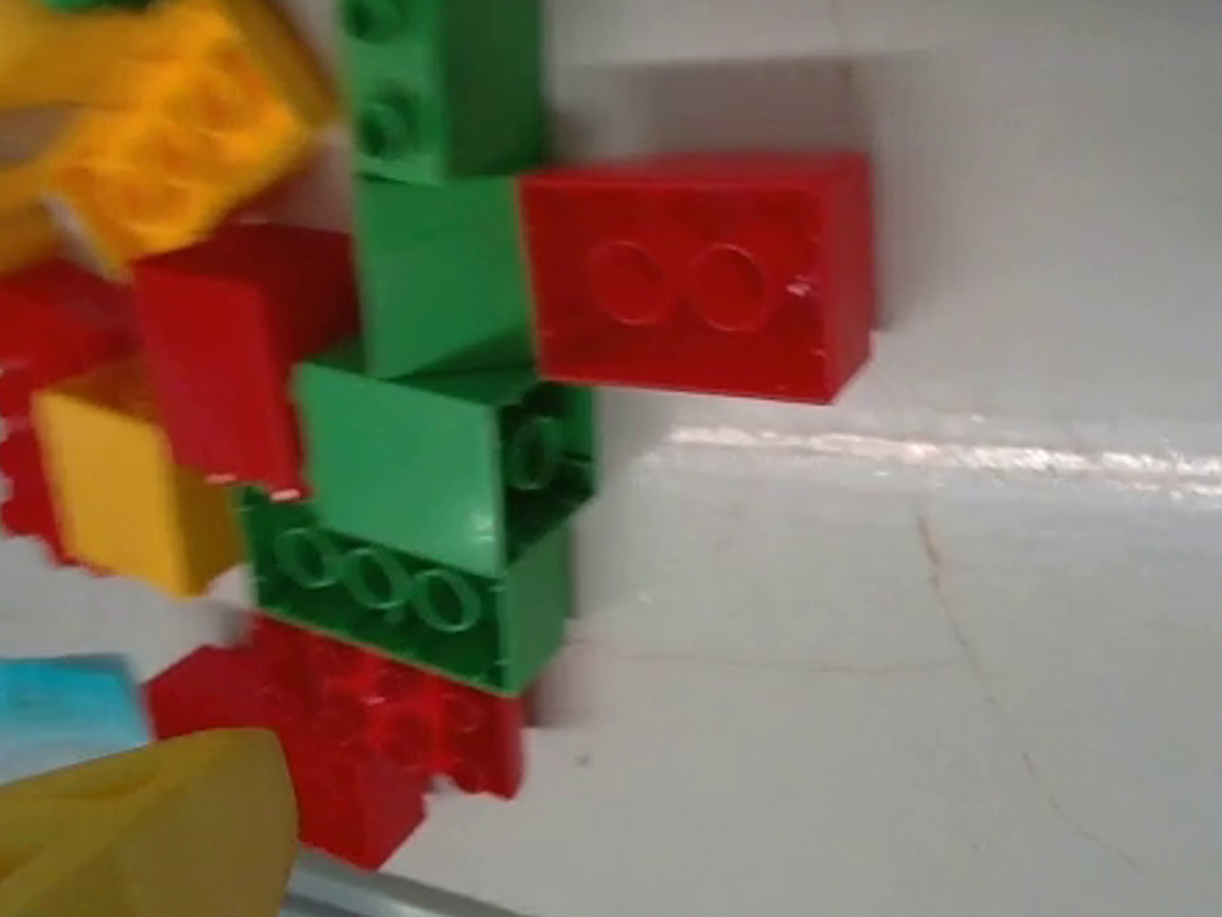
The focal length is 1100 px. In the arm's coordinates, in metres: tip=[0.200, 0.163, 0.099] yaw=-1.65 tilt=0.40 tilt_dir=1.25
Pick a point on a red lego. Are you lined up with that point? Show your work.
Red lego: at (692, 273)
Going straight down, the gripper lands at: (989, 424)
Offset right in the image: about -0.039 m
Offset up in the image: about 0.025 m
Image right, in the arm's axes = (cos(yaw), sin(yaw)) = (cos(-1.65), sin(-1.65)) = (-0.079, -0.997)
Image up, in the arm's axes = (-sin(yaw), cos(yaw)) = (0.997, -0.079)
Move = offset right * image right + offset up * image up = -0.039 * (-0.079, -0.997) + 0.025 * (0.997, -0.079) = (0.028, 0.037) m
Goal = tip + move = (0.200, 0.163) + (0.028, 0.037) = (0.228, 0.200) m
Length of the move = sqrt(0.028^2 + 0.037^2) = 0.046 m
Lined up (within 0.02 m)? 0.046 >= 0.02, so no
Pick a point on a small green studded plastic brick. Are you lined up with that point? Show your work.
Small green studded plastic brick: at (487, 634)
Going straight down, the gripper lands at: (989, 424)
Offset right in the image: about -0.085 m
Offset up in the image: about -0.049 m
Image right, in the arm's axes = (cos(yaw), sin(yaw)) = (cos(-1.65), sin(-1.65)) = (-0.079, -0.997)
Image up, in the arm's axes = (-sin(yaw), cos(yaw)) = (0.997, -0.079)
Move = offset right * image right + offset up * image up = -0.085 * (-0.079, -0.997) + (-0.049) * (0.997, -0.079) = (-0.042, 0.089) m
Goal = tip + move = (0.200, 0.163) + (-0.042, 0.089) = (0.158, 0.252) m
Length of the move = sqrt((-0.042)^2 + 0.089^2) = 0.098 m
Lined up (within 0.02 m)? 0.098 >= 0.02, so no
